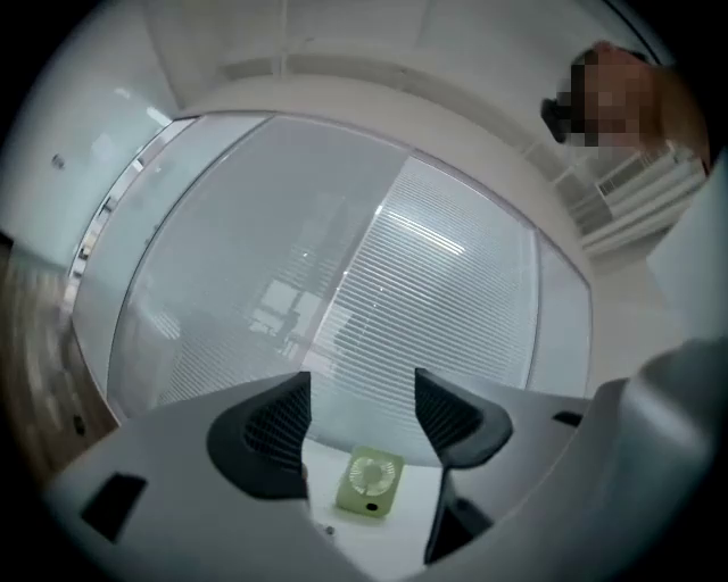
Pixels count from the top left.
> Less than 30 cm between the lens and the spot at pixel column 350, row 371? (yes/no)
No
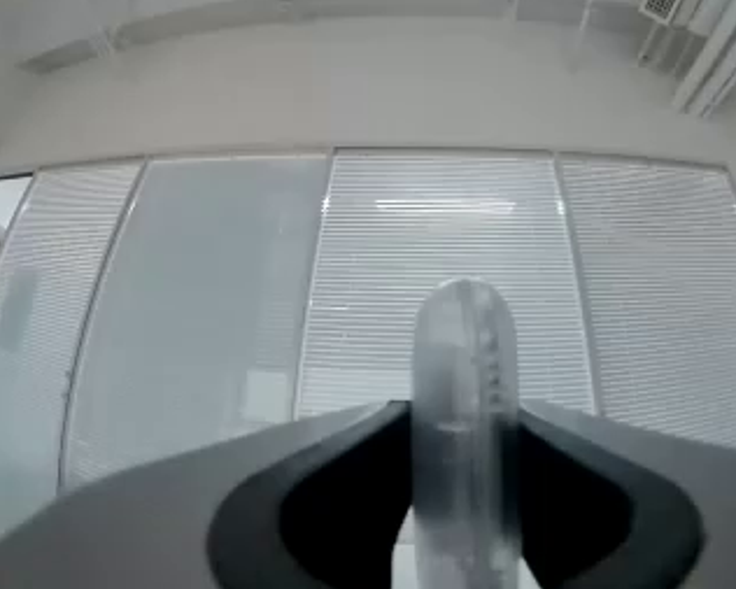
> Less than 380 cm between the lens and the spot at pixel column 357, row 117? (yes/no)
Yes
